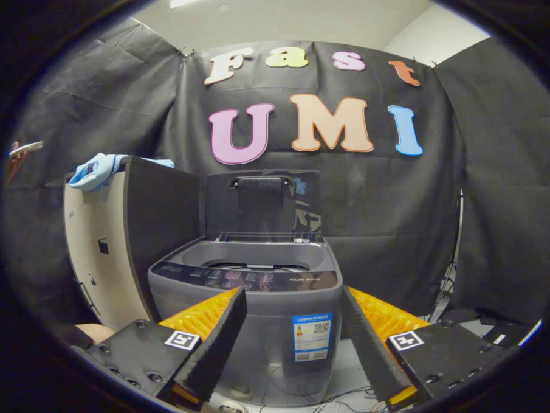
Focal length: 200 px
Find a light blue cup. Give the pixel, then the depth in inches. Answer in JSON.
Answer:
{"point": null, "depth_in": null}
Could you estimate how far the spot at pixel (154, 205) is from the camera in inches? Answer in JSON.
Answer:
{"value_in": 15.0}
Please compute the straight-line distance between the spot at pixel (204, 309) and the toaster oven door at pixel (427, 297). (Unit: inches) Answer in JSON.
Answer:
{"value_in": null}
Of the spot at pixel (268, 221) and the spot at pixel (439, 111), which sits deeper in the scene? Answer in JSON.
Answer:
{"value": "spot at pixel (439, 111)"}
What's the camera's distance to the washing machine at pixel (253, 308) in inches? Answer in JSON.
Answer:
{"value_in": 10.0}
